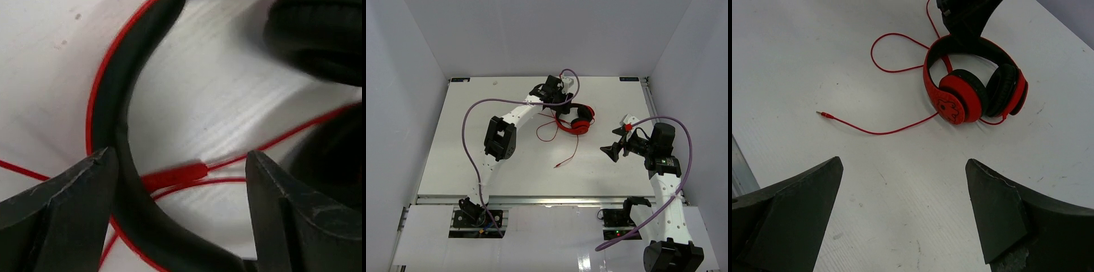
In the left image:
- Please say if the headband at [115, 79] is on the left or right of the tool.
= left
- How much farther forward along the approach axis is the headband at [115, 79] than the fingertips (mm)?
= 34
